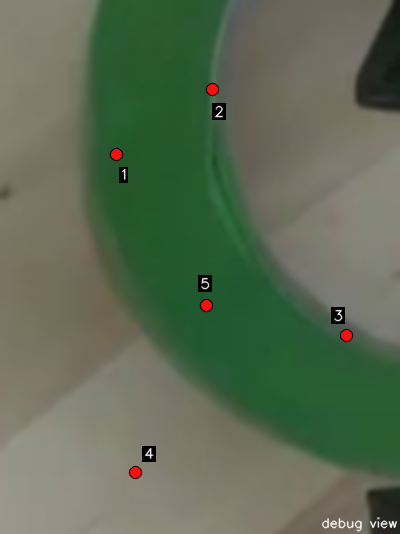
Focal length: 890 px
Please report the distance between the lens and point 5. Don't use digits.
fourteen centimetres
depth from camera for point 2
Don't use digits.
fourteen centimetres
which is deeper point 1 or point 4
point 4
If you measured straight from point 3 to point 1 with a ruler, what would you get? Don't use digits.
five centimetres
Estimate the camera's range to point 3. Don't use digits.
fourteen centimetres
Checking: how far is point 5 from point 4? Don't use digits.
four centimetres
